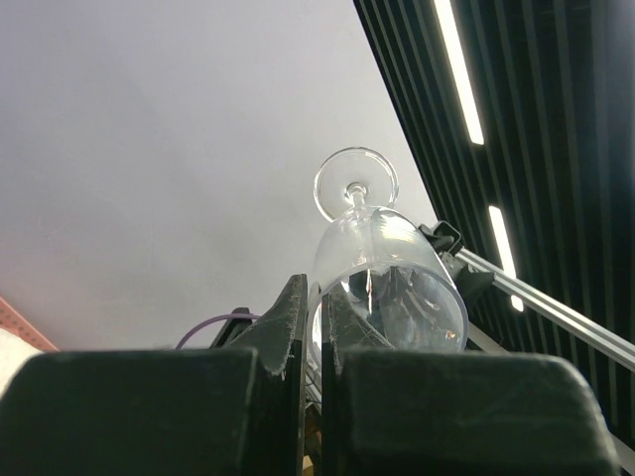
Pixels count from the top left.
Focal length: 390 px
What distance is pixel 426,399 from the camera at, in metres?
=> 0.032 m
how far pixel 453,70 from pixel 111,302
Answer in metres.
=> 2.325 m
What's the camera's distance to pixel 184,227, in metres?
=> 0.775 m
